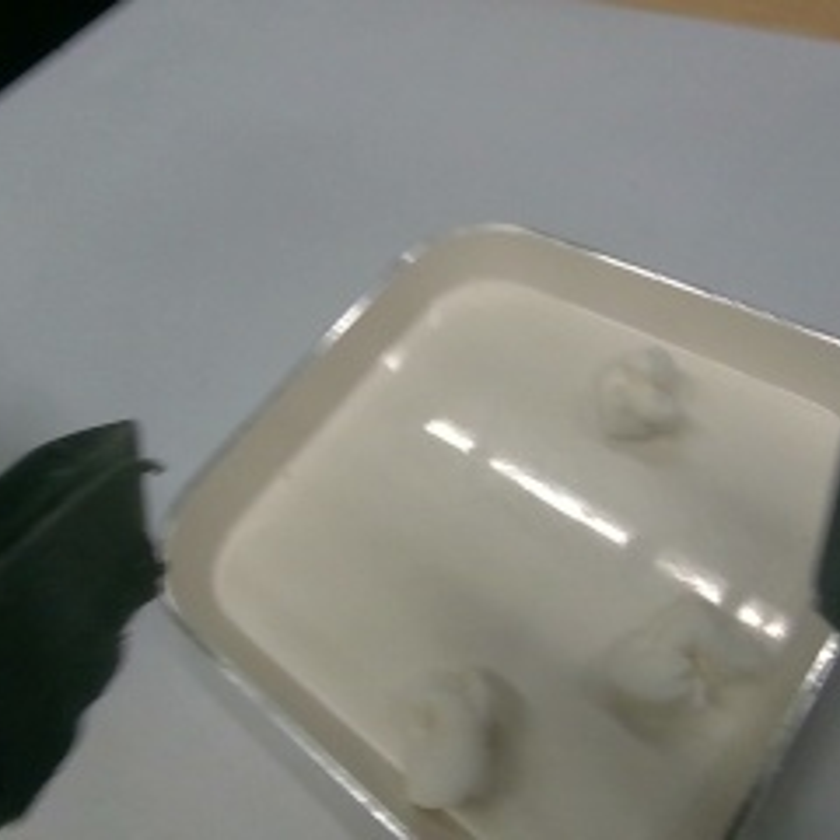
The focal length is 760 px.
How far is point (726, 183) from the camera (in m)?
0.247
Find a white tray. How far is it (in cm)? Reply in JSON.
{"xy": [418, 530], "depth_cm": 20.3}
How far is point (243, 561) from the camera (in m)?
0.211
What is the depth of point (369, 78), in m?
0.337
